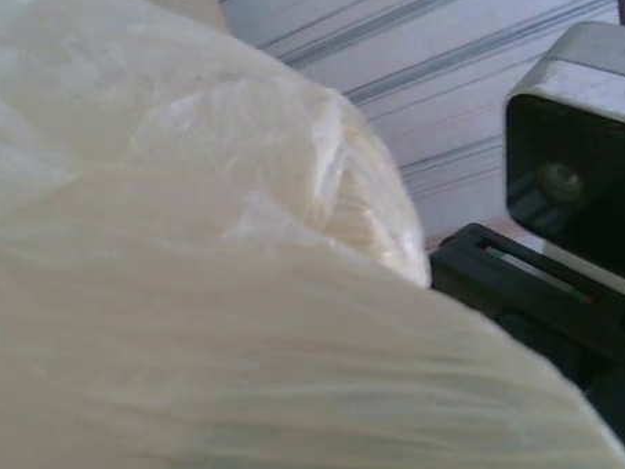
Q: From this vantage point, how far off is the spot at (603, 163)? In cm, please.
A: The depth is 9.3 centimeters.
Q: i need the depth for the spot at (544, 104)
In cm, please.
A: The depth is 9.2 centimeters.
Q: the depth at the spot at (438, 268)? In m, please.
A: Estimated at 0.146 meters.
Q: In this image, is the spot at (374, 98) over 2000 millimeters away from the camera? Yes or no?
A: No
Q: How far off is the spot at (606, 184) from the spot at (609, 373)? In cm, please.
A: It comes to 4.5 centimeters.
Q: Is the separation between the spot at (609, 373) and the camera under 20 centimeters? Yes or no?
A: Yes
